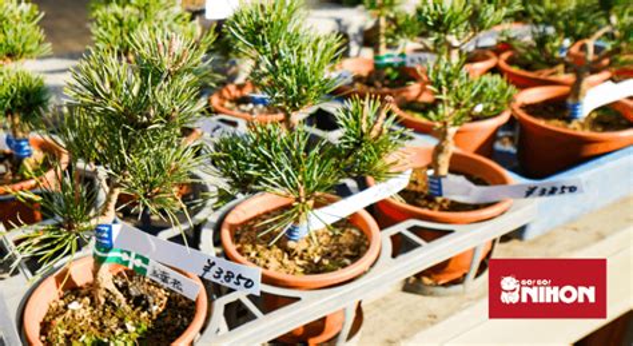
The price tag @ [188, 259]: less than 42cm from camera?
no
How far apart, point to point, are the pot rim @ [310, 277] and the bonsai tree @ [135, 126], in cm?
17.8
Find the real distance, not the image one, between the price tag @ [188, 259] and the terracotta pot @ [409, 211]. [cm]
20.8
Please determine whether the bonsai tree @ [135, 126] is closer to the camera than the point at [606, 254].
yes
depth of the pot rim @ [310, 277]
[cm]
78.3
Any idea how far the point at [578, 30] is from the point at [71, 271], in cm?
65.1
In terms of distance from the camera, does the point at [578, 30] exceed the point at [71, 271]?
yes
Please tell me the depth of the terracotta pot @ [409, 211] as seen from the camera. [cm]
86.9
